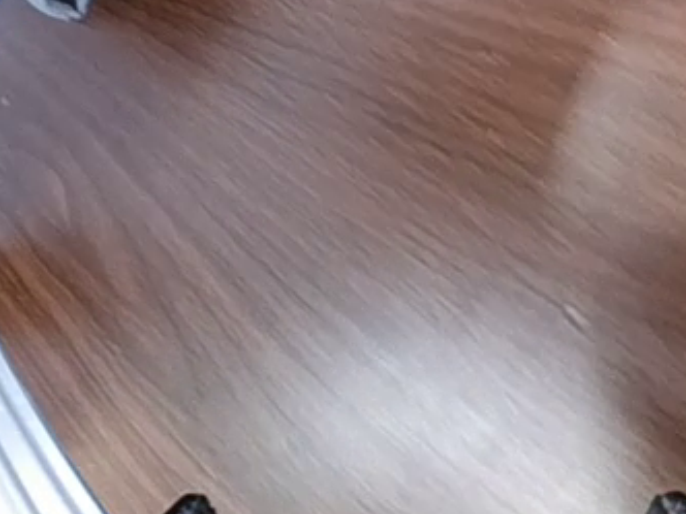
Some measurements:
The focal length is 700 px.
The depth at pixel [608, 407] is 14.8 centimeters.
The photo places pixel [21, 153] at a depth of 33.2 centimeters.
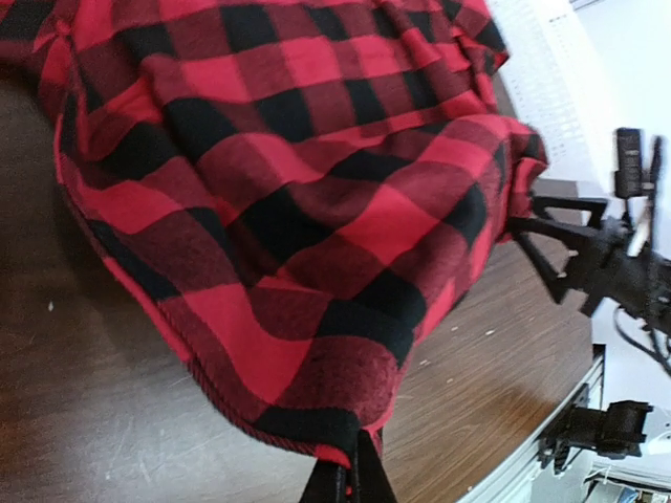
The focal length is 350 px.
The depth at pixel [608, 61] is 48.1 centimeters.
The photo places pixel [585, 48] at a depth of 45.1 centimeters.
